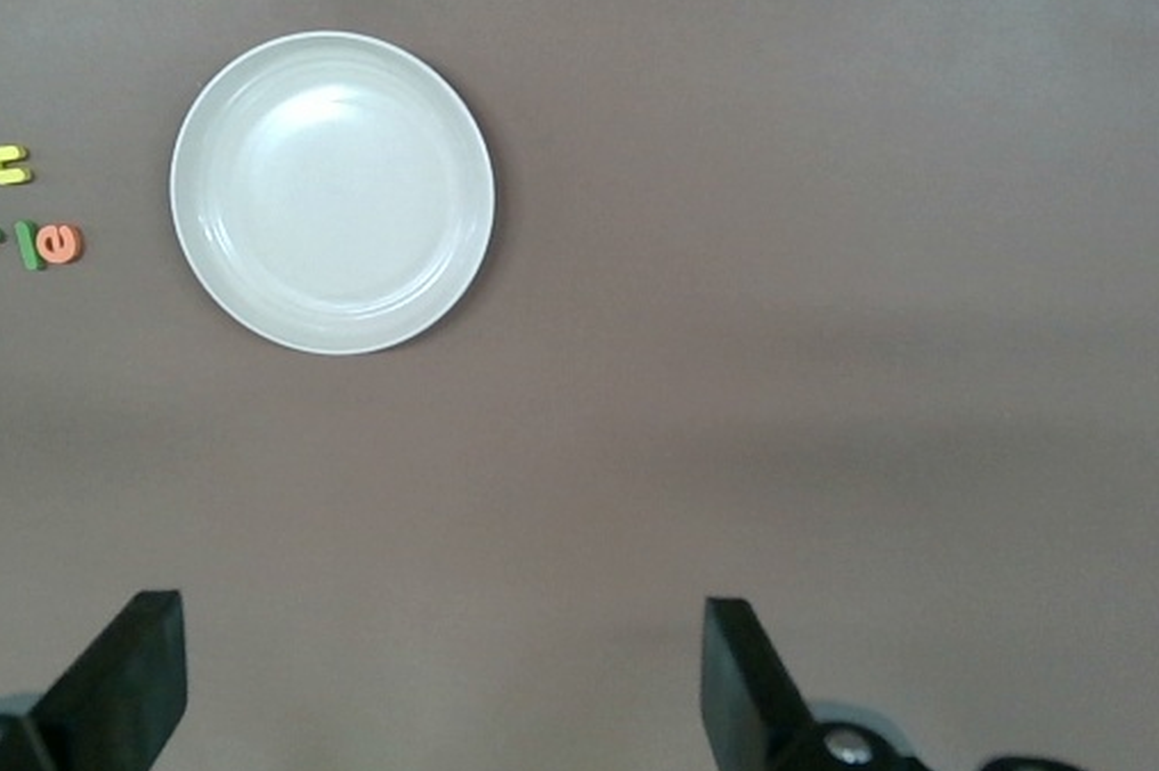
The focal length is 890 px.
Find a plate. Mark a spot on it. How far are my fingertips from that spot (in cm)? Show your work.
Where the fingertips would meet: pixel (452, 616), depth ≈ 16.4 cm
Plate: pixel (329, 172), depth ≈ 55.9 cm
Forward = object depth − fingertip depth = 55.9 − 16.4 = 39.5 cm
Right of the fingertips ≈ -10.3 cm
Down from the fingertips ≈ -13.8 cm
Distance = √(forward² + right² + down²) = √(39.5² + (-10.3)² + (-13.8)²) = 43.1 cm
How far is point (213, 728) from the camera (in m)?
0.643
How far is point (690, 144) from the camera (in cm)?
55.6
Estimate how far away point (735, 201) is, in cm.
56.2
